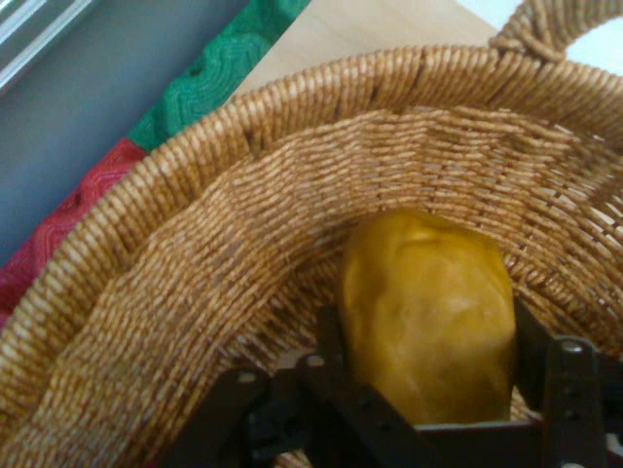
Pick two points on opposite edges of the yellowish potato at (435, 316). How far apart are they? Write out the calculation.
Physical span ≈ 4.7 cm
Endpoints: (340, 316), (514, 316)
Apparent span = 514 - 340 = 174 px
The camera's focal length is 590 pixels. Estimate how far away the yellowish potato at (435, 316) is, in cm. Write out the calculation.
Depth = focal length * physical span / apparent span = 590 * 4.7 / 174 = 15.9 cm
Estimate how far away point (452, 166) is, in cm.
22.1
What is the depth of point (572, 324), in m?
0.235
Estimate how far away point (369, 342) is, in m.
0.157
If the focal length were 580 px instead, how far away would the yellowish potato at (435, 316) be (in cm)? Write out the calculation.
Depth = focal length * physical span / apparent span = 580 * 4.7 / 174 = 15.7 cm
